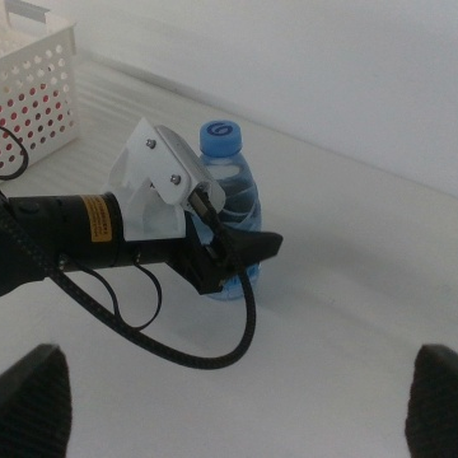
fingertip-to-bottle at (222,158) distance - 30.9 centimeters
